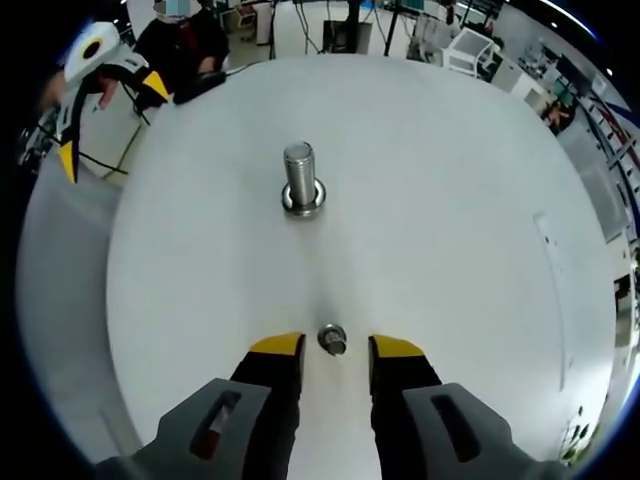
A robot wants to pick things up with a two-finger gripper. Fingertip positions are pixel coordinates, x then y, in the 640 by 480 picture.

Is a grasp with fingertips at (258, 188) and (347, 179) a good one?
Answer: Yes

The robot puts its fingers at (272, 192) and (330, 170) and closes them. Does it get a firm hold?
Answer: Yes

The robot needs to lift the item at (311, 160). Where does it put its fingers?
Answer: [[274, 185], [329, 177]]

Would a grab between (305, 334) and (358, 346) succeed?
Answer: Yes

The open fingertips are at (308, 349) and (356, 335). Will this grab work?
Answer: Yes

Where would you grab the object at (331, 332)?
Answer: [[328, 371], [337, 309]]

